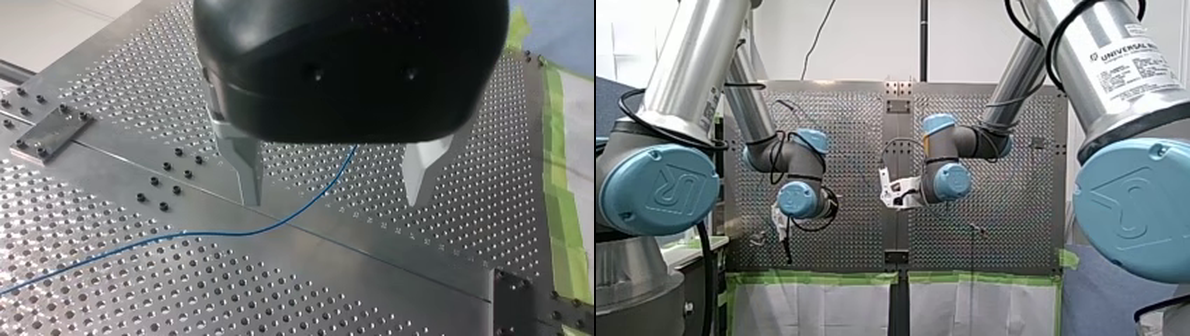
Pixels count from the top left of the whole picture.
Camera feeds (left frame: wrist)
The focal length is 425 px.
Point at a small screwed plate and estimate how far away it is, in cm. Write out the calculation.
Position in the image: (45, 137)
Edge pixels: (24, 158), (77, 110)
Apparent size = √((77 - 24)² + (158 - 110)²) = 72 px
True size ≈ 9.8 cm
Depth = focal length × true size / apparent size = 425 × 9.8 / 72 = 57.8 cm
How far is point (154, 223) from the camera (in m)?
0.504
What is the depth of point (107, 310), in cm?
42.8
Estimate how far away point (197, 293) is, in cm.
45.7
